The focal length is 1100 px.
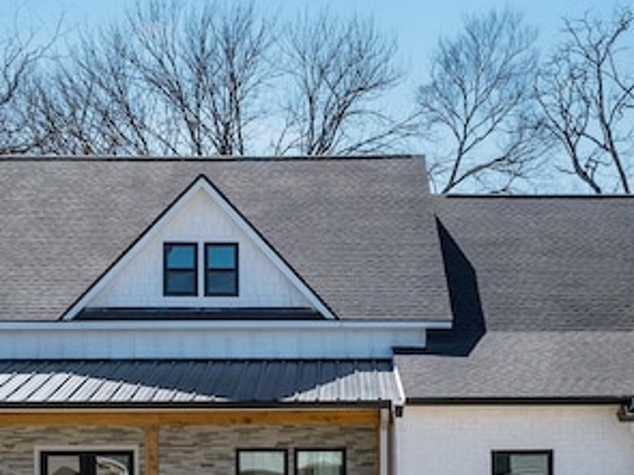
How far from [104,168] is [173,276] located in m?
4.89

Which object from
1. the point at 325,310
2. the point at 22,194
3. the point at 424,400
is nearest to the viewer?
the point at 424,400

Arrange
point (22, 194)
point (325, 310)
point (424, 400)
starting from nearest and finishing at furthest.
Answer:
point (424, 400), point (325, 310), point (22, 194)

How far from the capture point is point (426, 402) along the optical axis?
15.8 m

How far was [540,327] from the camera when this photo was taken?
61.8 ft

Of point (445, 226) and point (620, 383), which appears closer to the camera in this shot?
point (620, 383)

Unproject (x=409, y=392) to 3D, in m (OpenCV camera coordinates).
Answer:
(1.36, 2.27, 15.97)

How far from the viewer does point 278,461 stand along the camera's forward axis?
18.4 metres

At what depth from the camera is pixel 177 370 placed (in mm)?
17763

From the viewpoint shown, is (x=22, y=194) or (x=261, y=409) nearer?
(x=261, y=409)

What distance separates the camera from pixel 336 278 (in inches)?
764

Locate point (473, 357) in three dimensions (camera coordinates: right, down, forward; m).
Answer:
(2.52, 1.93, 17.49)

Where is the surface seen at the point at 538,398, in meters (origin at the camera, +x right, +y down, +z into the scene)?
(3.22, 2.34, 15.80)

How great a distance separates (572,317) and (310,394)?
17.8ft

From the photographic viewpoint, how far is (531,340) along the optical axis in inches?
719

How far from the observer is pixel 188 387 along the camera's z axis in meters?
16.7

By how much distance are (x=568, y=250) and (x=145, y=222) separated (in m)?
8.15

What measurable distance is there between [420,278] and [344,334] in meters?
1.79

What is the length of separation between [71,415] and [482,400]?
612 cm

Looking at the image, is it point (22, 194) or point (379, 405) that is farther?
point (22, 194)

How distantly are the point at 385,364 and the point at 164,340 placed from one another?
148 inches

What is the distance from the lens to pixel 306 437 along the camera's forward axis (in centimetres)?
1843

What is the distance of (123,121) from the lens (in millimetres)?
41577
